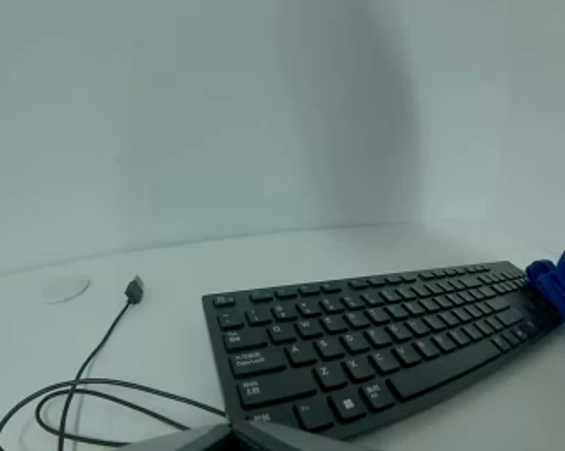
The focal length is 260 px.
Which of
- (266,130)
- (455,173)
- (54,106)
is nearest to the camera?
(54,106)

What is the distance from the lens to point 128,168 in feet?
0.992

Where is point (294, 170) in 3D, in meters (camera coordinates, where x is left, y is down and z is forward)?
(-0.019, -0.083, 0.403)

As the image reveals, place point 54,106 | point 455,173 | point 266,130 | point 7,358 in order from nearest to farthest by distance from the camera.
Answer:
point 7,358
point 54,106
point 266,130
point 455,173

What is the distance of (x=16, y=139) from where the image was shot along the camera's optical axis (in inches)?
8.76

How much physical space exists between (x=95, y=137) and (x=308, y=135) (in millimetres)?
287

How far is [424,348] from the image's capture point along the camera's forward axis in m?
0.165

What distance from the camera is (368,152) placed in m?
0.452

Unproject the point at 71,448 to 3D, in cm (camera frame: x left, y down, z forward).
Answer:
(12.2, 12.5, 8.4)

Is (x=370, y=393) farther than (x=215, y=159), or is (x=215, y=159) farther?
(x=215, y=159)

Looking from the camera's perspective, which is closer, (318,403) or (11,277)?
(318,403)

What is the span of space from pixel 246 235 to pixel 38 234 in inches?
11.66

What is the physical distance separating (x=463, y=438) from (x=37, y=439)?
28.4 centimetres

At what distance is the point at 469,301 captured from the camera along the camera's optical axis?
22.9 cm

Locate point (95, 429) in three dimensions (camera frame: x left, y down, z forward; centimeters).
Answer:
(11.3, 12.0, 10.1)

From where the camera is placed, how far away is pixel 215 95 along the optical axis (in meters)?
0.328

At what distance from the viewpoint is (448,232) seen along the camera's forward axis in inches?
19.98

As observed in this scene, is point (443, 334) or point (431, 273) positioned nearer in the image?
point (443, 334)

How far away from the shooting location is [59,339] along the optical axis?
0.538 ft

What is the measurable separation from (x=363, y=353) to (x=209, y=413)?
0.109m

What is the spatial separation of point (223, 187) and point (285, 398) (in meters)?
0.294

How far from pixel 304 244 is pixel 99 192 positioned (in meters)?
0.287

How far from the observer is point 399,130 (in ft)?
1.534
